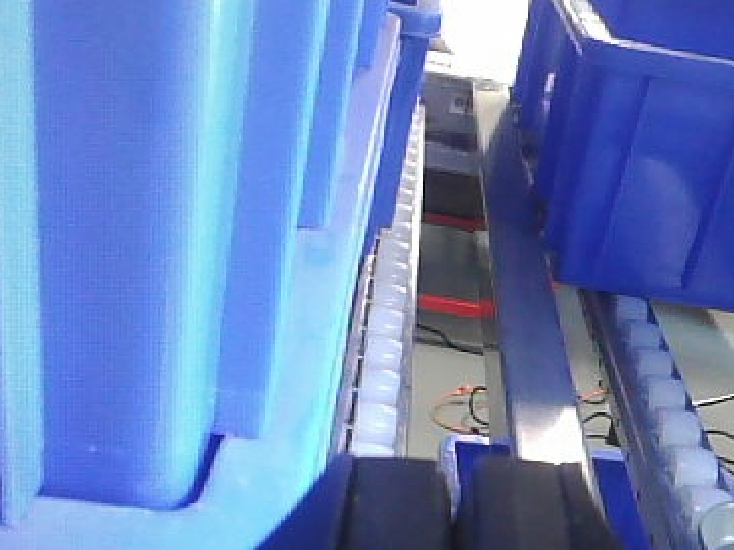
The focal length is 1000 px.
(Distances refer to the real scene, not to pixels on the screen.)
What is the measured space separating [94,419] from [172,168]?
0.049 meters

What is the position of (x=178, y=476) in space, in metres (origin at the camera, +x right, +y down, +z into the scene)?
(-0.035, 0.038, 0.188)

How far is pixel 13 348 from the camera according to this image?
172 millimetres

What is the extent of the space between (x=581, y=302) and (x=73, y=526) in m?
0.565

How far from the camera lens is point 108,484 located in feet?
0.608

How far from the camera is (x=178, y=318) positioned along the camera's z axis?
6.87 inches

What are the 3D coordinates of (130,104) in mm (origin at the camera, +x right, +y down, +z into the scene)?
(-37, -27, 160)

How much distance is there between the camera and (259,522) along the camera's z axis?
190mm

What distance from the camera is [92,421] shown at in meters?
0.180

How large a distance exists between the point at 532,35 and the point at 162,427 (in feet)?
2.845

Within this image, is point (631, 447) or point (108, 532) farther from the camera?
point (631, 447)

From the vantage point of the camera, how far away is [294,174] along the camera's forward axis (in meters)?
0.190

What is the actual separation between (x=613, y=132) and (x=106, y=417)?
0.508 m

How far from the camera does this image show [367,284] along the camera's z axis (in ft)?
2.248

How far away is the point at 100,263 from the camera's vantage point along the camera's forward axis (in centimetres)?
16.9

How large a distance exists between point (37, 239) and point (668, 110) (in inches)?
20.64

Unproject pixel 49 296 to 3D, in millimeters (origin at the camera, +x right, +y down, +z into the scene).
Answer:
(-53, 4, 172)

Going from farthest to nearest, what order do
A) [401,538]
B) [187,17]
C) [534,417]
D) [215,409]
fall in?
[534,417], [215,409], [187,17], [401,538]

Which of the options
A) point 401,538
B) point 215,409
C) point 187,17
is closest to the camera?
point 401,538

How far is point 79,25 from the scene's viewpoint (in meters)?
0.158

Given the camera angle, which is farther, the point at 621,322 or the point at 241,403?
the point at 621,322

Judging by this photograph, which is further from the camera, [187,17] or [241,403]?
[241,403]
